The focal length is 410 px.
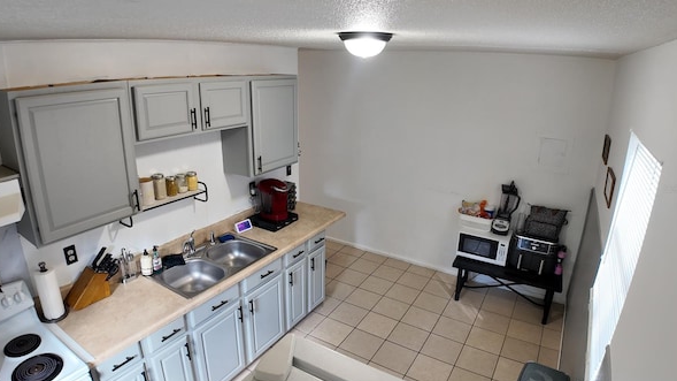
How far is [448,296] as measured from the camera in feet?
14.1

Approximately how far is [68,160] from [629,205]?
2721mm

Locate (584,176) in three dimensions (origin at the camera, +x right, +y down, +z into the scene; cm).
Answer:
(221, -12, 371)

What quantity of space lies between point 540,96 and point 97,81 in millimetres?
3538

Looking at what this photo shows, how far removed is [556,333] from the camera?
12.2ft

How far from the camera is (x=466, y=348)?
3552mm

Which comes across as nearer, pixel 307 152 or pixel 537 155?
pixel 537 155

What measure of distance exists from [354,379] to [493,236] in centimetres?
317

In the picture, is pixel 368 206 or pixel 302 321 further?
pixel 368 206

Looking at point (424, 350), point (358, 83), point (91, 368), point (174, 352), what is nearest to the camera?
point (91, 368)

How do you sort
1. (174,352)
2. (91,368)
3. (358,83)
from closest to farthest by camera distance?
(91,368), (174,352), (358,83)

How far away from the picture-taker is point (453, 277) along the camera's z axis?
4.63 m

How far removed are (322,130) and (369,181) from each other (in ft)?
2.82

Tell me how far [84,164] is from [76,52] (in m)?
0.65

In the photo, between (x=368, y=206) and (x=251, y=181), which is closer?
(x=251, y=181)

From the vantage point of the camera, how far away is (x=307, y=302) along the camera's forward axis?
379 cm

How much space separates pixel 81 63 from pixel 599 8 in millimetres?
2531

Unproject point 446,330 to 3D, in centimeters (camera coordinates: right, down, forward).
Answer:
(99, 128, 377)

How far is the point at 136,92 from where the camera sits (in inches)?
94.3

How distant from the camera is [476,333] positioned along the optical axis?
374 cm

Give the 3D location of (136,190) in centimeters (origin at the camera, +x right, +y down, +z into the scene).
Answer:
(-124, 0, 248)

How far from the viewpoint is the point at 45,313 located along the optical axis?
7.42 ft

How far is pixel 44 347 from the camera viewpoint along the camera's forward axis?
210cm
